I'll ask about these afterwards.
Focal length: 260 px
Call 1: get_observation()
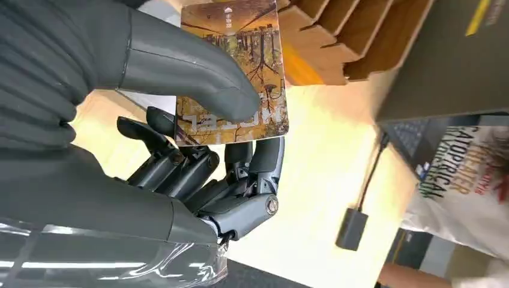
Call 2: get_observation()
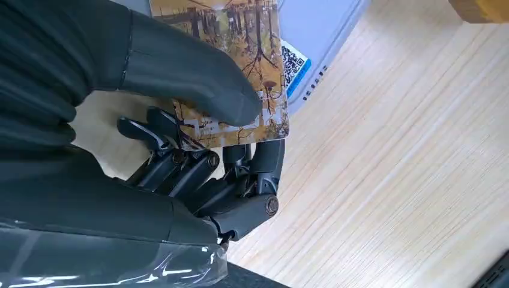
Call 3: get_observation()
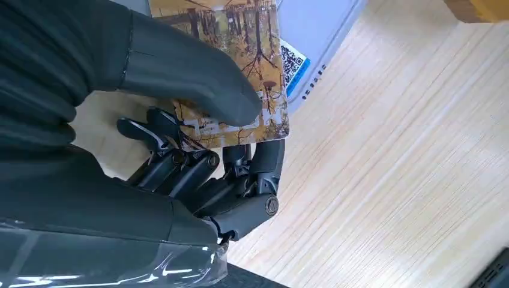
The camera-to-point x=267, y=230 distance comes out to 0.243 meters.
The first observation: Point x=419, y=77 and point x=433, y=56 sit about 0.035 meters from each other.
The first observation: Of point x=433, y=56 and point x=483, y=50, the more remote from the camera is point x=433, y=56.
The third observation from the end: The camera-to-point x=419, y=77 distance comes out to 0.391 meters.
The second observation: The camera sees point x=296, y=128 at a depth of 0.211 meters.
